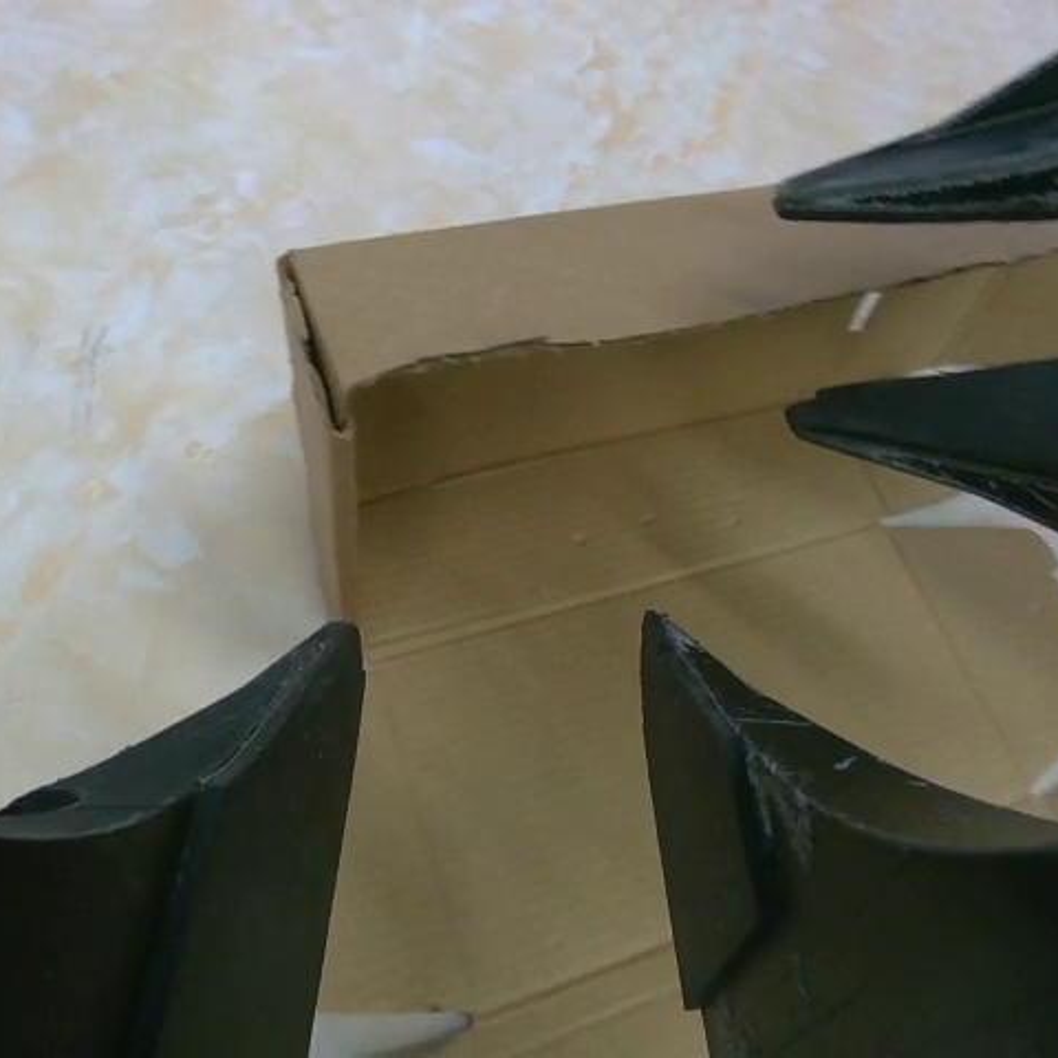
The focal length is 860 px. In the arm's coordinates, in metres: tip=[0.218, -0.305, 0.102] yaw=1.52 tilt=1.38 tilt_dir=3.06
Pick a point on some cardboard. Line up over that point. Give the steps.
Cardboard: pixel (552, 450)
Where the gripper would land: (453, 762)
Gap right in the image ~ 0.027 m
Gap up in the image ~ 0.097 m
Image right, in the arm's axes = (cos(yaw), sin(yaw)) = (cos(1.52), sin(1.52)) = (0.051, 0.999)
Image up, in the arm's axes = (-sin(yaw), cos(yaw)) = (-0.999, 0.051)
Move = gap right * image right + gap up * image up = 0.027 * (0.051, 0.999) + 0.097 * (-0.999, 0.051) = (-0.096, 0.032) m
Goal = tip + move = (0.218, -0.305) + (-0.096, 0.032) = (0.122, -0.273) m
Distance to move = sqrt((-0.096)**2 + 0.032**2) = 0.101 m
Lined up before moving (within 0.02 m)? 0.101 >= 0.02, so no
